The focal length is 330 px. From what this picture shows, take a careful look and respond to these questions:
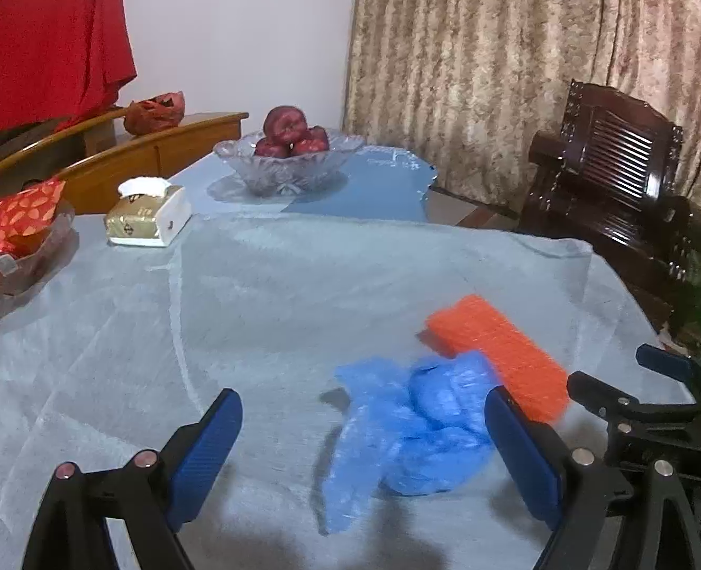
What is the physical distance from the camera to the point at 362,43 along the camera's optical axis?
188.7 centimetres

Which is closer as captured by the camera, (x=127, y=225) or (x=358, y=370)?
(x=358, y=370)

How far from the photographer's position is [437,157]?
6.648ft

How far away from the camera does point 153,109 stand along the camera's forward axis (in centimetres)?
89.9

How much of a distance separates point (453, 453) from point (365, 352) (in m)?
0.115

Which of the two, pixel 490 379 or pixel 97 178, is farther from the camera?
pixel 97 178

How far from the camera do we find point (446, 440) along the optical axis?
0.537 ft

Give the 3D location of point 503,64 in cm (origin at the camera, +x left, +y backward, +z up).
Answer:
(-90.6, -146.6, 135.4)

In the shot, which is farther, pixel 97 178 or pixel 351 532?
pixel 97 178

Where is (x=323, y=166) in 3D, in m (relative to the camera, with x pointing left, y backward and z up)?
(0.043, -0.488, 0.186)

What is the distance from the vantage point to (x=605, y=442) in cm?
17.3

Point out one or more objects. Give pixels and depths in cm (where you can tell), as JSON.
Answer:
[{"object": "crumpled blue plastic bag", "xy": [406, 437], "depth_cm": 16.2}, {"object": "dark wooden chair", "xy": [622, 193], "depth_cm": 116.9}, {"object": "dish", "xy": [44, 254]}, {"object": "tissue box", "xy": [149, 215], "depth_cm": 36.1}, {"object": "orange foam net sleeve", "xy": [501, 358]}]

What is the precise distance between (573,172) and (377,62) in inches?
59.02

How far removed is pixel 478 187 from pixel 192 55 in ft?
6.142

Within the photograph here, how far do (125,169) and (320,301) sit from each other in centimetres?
101.6

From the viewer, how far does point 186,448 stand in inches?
2.88

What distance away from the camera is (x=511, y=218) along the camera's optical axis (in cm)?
182.4

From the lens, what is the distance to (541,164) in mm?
1018
